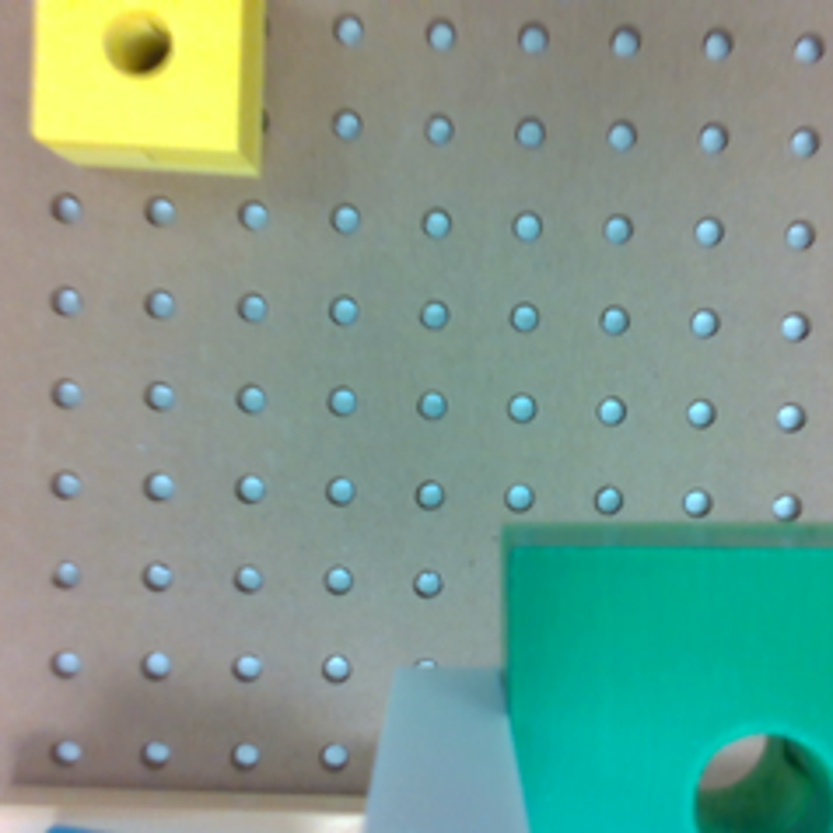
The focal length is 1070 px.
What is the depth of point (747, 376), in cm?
30.3
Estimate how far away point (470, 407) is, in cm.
30.2
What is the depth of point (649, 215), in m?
0.30
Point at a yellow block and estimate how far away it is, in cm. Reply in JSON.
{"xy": [141, 82], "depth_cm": 26.6}
